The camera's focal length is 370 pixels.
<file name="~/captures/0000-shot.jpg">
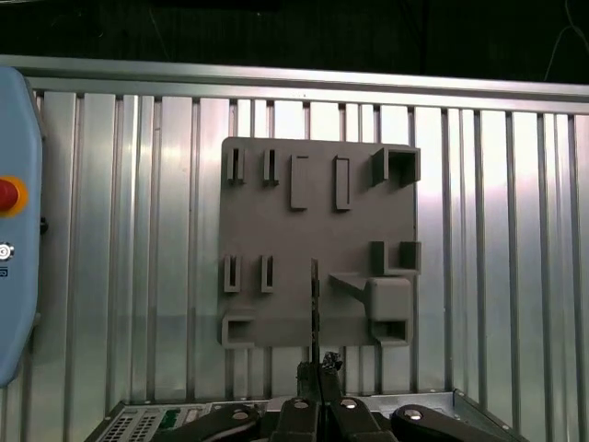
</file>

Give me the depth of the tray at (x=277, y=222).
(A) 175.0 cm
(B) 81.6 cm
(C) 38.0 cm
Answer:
(C)
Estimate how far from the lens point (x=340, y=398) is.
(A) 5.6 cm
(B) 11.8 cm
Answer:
(B)
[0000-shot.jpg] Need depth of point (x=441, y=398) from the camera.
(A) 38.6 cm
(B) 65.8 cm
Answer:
(A)
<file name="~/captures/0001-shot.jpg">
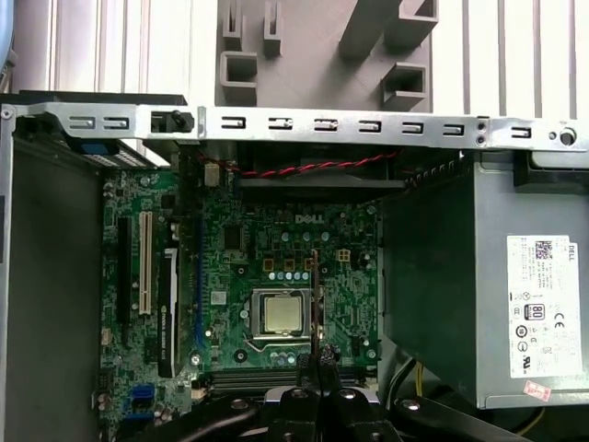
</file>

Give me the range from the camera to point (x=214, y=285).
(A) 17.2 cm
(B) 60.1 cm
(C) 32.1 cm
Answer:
(C)
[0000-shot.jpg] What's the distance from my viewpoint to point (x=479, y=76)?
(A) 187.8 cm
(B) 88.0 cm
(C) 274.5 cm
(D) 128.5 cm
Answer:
(D)
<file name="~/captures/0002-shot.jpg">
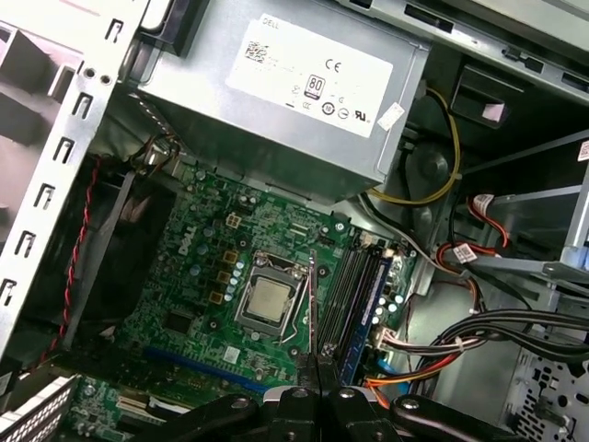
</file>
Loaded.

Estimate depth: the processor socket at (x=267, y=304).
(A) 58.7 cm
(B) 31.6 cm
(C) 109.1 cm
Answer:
(B)
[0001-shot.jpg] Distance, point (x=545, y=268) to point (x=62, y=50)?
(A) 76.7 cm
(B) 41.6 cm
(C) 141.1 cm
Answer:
(B)
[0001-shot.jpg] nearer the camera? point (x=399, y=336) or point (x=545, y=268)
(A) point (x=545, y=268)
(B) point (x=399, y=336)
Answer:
(A)
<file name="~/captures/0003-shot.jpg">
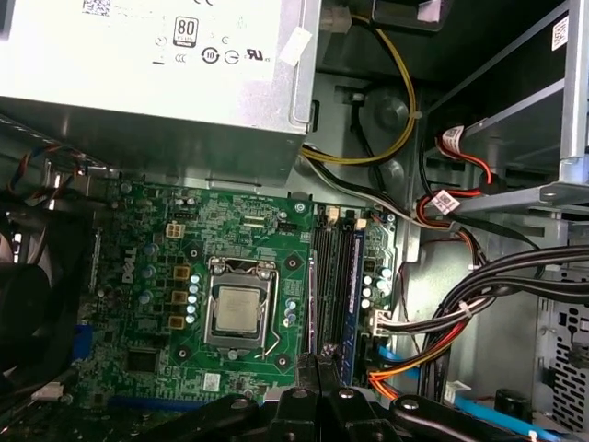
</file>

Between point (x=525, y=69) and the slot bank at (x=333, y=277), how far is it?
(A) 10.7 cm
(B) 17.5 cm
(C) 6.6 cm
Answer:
(B)
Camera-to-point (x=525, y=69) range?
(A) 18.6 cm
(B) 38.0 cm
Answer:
(A)
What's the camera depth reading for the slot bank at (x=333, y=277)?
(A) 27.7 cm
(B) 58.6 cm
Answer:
(A)
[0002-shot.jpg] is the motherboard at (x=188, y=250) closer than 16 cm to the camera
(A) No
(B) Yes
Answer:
(A)
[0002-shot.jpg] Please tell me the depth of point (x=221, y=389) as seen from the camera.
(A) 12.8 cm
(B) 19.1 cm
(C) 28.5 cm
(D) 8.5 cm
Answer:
(C)
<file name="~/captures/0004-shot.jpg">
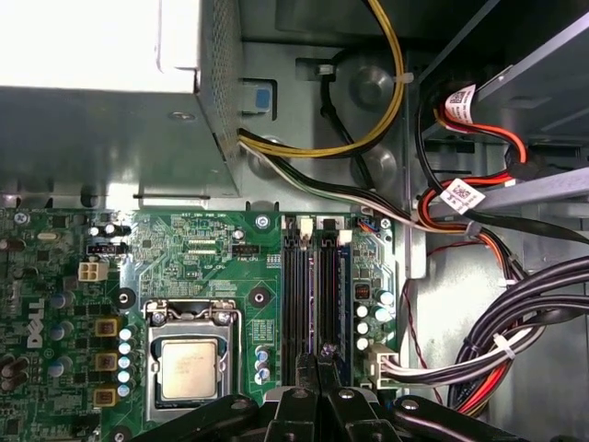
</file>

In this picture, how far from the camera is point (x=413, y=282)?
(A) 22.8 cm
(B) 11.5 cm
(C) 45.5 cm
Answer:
(A)
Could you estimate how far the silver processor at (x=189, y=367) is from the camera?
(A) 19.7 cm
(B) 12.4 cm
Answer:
(A)
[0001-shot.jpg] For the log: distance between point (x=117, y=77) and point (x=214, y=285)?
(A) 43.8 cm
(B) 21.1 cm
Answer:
(B)
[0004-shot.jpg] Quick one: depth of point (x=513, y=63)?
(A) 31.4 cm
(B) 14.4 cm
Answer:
(B)
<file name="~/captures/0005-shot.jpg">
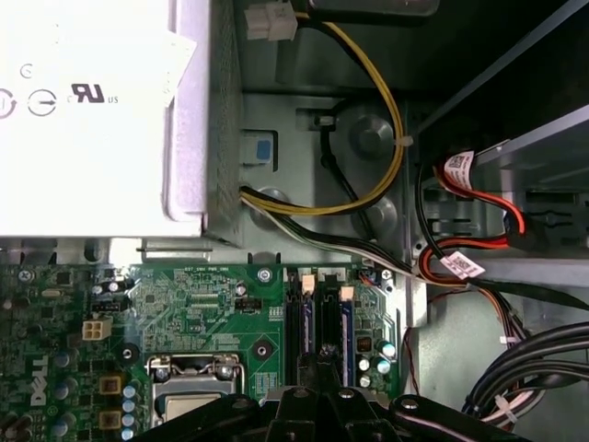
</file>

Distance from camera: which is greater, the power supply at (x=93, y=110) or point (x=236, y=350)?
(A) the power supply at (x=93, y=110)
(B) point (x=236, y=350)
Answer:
(B)
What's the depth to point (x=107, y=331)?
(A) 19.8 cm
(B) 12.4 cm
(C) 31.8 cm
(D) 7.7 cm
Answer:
(A)
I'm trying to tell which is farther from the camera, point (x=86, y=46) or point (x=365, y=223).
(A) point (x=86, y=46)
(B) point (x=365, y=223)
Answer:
(B)
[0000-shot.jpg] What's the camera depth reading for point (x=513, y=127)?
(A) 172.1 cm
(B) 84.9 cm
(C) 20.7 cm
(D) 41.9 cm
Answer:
(D)
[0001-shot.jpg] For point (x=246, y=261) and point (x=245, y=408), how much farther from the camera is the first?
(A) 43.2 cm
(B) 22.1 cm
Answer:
(B)
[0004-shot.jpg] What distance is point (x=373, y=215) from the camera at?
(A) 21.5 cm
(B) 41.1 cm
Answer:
(A)
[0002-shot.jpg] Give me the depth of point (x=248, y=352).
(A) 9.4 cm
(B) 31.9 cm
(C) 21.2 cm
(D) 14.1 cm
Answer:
(B)
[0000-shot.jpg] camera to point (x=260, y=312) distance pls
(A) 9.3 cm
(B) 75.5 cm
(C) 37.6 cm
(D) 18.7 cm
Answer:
(C)
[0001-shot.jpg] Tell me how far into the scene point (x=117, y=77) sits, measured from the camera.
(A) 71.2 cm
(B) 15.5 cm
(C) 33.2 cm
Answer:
(C)
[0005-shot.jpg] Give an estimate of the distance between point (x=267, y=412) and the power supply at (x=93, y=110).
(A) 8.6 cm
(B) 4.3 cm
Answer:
(A)
